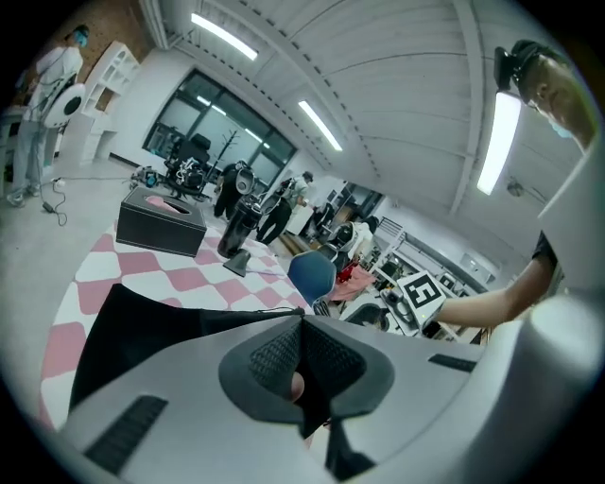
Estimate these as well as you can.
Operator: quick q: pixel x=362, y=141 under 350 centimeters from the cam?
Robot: Yes.
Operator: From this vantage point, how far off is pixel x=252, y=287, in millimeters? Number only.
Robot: 395
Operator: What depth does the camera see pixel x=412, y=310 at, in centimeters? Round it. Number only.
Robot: 19
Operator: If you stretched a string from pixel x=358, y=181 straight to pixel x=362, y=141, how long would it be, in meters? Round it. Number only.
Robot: 1.57
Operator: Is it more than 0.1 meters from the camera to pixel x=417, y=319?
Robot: Yes.
